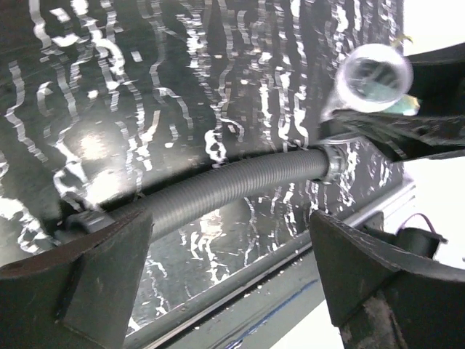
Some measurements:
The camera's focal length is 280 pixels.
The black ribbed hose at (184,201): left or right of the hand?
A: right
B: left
B: left
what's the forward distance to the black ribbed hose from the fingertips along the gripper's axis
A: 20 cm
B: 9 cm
B: 9 cm
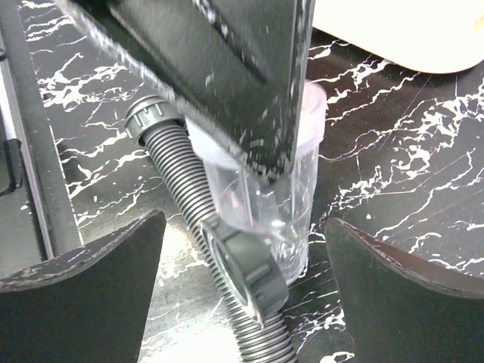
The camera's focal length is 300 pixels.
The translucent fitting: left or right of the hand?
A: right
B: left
A: right
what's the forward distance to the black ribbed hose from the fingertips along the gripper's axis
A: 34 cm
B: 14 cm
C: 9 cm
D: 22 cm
B: 14 cm
